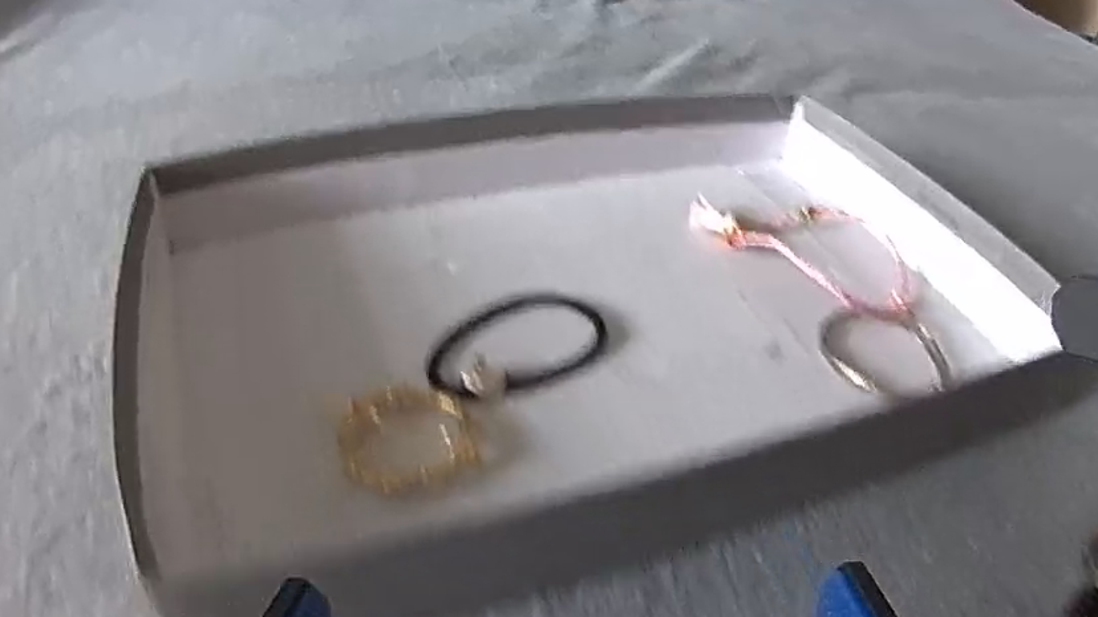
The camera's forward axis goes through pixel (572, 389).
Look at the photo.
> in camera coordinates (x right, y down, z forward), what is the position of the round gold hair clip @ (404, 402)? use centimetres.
(-4.8, 0.7, 22.3)
